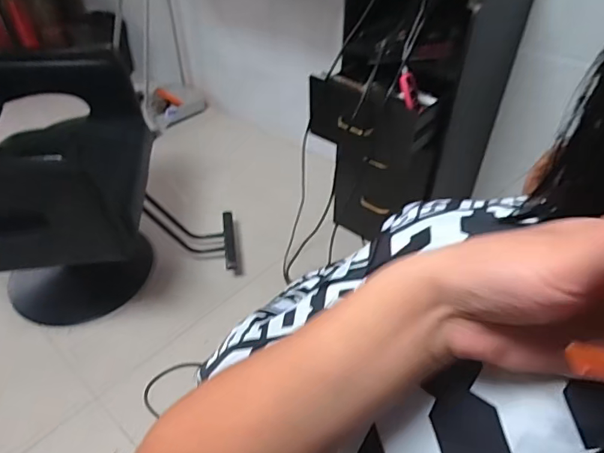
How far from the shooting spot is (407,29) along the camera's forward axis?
3.945 feet

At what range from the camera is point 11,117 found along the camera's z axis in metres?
1.362

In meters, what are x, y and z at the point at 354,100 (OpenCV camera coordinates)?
(0.125, -0.309, 1.255)

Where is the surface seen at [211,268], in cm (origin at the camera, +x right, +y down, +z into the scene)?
(-29.8, 13.9, 149.8)

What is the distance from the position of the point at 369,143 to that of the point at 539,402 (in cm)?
102.8

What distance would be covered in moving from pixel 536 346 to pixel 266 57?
2187 mm

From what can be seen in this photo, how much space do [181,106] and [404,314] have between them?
7.205ft

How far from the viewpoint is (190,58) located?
7.293ft

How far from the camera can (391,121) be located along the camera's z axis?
1.230m

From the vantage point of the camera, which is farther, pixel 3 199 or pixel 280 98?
pixel 280 98

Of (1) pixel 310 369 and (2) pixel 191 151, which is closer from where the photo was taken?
(1) pixel 310 369

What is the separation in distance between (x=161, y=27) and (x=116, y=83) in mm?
857

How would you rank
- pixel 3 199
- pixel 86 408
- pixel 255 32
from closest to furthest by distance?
pixel 86 408
pixel 3 199
pixel 255 32

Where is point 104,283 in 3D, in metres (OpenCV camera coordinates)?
(-0.624, 0.180, 1.411)

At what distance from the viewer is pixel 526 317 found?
0.660ft

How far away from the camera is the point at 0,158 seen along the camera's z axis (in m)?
1.341

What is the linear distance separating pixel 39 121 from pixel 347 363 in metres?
1.508

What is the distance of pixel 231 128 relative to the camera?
2269 mm

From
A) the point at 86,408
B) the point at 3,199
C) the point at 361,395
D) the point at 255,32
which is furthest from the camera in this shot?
the point at 255,32

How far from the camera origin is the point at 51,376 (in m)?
1.246

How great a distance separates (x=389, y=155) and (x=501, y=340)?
105.4 centimetres

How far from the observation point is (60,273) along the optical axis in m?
1.354

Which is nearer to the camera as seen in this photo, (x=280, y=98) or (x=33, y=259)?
(x=33, y=259)
